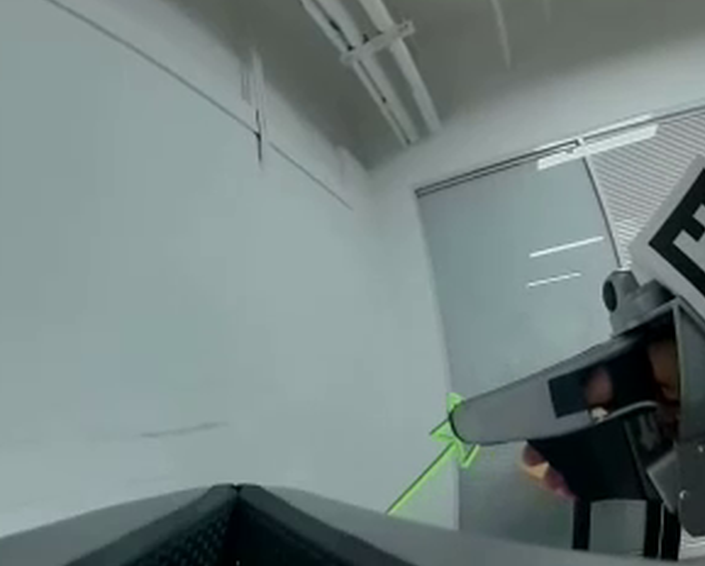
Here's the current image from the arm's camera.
camera range to the surface at (386,484):
1.81 meters
distance camera to the surface at (279,291):
1.26 meters
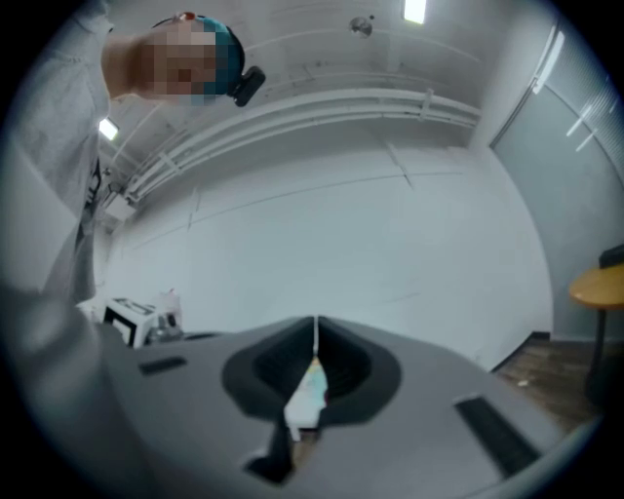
camera range to the surface at (304,162):
1.42 meters
distance camera to the surface at (365,122):
1.54 meters
